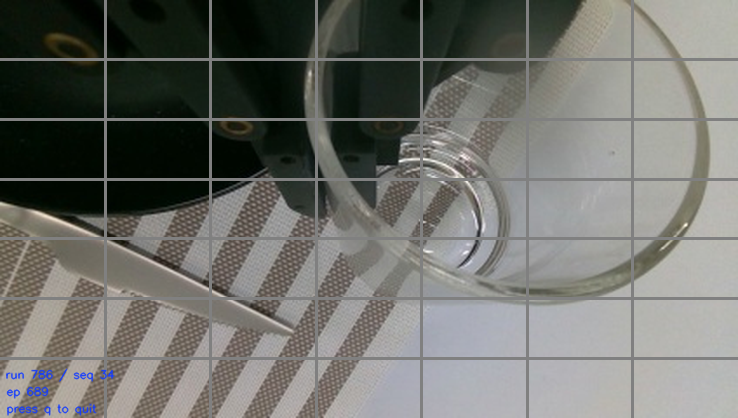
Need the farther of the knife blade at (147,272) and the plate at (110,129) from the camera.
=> the knife blade
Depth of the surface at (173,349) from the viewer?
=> 172 mm
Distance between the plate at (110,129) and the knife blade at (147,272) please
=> 62 mm
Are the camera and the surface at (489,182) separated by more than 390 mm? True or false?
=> false
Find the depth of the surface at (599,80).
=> 152 mm
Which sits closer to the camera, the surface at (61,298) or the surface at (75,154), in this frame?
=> the surface at (75,154)
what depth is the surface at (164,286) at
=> 163 mm
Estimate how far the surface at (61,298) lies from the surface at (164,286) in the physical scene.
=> 46 mm
